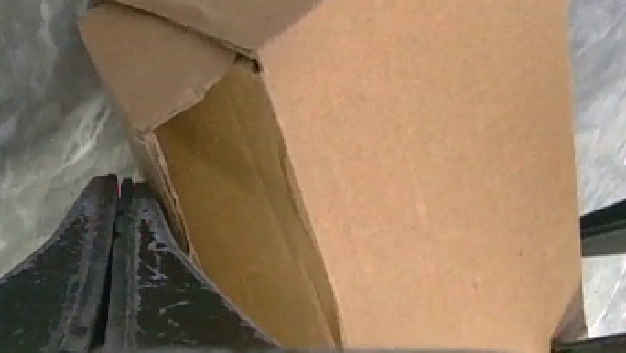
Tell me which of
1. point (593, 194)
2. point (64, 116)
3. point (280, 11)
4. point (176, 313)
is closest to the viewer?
point (176, 313)

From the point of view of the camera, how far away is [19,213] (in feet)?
0.540

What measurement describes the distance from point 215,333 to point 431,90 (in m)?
0.100

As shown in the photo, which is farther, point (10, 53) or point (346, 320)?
point (346, 320)

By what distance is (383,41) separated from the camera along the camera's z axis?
151mm

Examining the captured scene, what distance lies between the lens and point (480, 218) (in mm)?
202

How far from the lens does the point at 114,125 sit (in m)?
0.175

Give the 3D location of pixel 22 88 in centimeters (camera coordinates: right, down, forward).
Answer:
(-5.9, -1.8, 15.4)

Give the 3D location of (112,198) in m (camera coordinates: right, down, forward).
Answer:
(-0.032, 0.004, 0.125)

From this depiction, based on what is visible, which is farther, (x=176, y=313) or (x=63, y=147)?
(x=63, y=147)

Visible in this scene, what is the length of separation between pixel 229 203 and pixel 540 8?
8.4 cm

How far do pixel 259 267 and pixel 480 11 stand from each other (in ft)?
0.232

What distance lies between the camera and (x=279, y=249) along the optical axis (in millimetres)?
164

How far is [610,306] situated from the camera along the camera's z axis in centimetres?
44.6

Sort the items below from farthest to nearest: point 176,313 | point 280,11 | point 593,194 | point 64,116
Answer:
point 593,194 → point 64,116 → point 280,11 → point 176,313

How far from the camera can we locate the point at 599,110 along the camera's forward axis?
0.356 meters

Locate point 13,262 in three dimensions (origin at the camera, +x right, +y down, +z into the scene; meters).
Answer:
(-0.066, 0.019, 0.168)

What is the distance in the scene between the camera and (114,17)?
15.2 centimetres

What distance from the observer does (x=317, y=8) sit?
135mm

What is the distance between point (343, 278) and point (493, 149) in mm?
52

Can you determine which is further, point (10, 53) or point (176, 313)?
point (10, 53)

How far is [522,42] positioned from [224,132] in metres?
0.077

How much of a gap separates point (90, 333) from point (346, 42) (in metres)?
0.081
